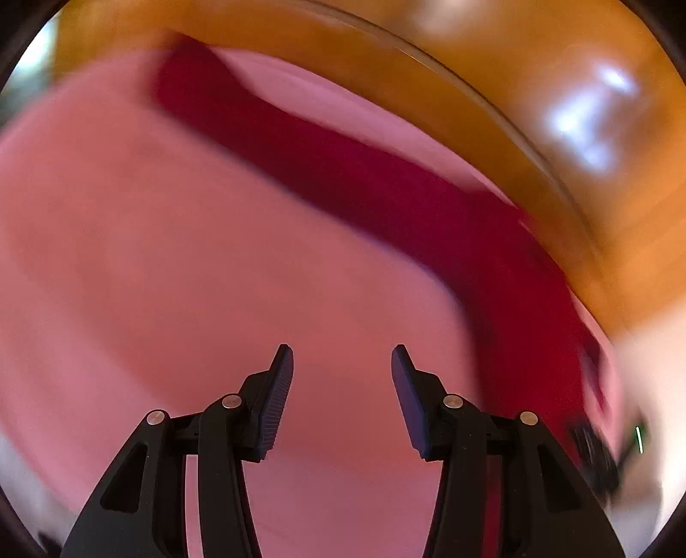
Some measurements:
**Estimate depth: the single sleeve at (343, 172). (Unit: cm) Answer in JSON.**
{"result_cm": 24.0}

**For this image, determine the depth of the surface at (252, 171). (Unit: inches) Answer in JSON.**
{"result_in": 7.5}

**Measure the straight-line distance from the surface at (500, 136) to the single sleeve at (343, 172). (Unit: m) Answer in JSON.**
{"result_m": 0.424}

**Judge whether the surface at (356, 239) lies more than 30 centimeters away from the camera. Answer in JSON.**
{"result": false}

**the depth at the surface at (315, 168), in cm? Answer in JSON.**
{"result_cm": 22.5}

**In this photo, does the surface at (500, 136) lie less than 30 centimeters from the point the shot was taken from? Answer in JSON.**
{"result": false}

